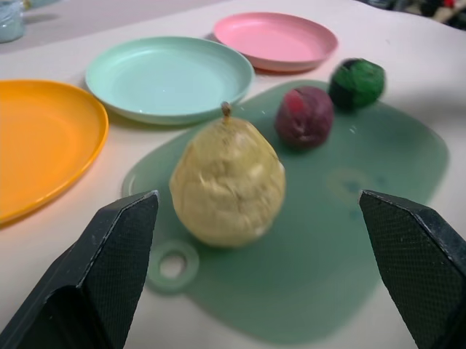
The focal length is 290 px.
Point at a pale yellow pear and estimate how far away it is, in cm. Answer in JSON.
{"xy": [227, 181], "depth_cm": 15.6}
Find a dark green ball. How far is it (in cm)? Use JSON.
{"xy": [358, 80], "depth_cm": 29.4}
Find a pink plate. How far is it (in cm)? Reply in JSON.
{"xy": [279, 41], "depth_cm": 47.2}
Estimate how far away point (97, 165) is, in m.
0.252
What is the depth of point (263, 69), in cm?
40.2
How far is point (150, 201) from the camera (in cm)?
9.3
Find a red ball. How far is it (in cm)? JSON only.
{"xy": [304, 115], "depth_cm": 24.5}
